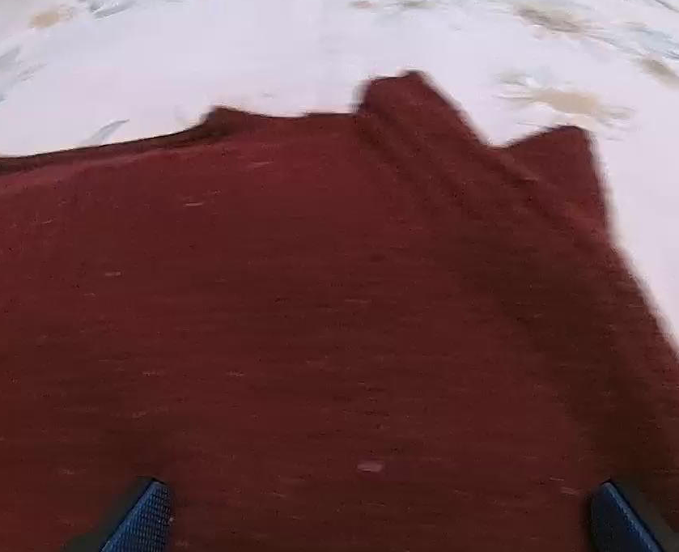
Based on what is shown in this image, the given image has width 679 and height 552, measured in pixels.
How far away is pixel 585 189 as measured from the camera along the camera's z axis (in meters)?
0.17

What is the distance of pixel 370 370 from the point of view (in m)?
0.13

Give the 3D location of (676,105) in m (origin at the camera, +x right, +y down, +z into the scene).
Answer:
(0.221, -0.123, 0.268)

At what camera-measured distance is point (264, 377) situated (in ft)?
0.41

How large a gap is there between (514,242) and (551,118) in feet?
0.48

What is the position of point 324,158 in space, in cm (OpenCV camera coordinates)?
(-0.6, -4.3, 17.9)

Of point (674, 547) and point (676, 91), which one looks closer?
point (674, 547)

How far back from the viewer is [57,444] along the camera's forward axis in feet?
0.38

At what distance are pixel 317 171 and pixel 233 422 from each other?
0.09 meters

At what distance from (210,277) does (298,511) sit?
74 mm

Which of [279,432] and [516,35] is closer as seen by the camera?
[279,432]

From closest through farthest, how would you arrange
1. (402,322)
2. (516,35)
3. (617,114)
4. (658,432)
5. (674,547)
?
(674,547), (658,432), (402,322), (617,114), (516,35)

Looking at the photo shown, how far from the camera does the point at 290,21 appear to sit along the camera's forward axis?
14.07 inches

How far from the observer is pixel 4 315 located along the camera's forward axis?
0.472 feet

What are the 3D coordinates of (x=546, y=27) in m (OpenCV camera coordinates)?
(0.160, -0.206, 0.345)

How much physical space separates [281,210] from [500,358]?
8.3 centimetres

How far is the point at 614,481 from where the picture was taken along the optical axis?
95mm

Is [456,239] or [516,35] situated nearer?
[456,239]

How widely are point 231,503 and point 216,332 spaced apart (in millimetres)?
48

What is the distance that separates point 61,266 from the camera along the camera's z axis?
0.15m

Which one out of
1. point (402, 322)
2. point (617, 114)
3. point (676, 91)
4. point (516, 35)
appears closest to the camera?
point (402, 322)

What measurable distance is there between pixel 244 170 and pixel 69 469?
114 millimetres

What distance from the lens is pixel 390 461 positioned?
11.1 cm
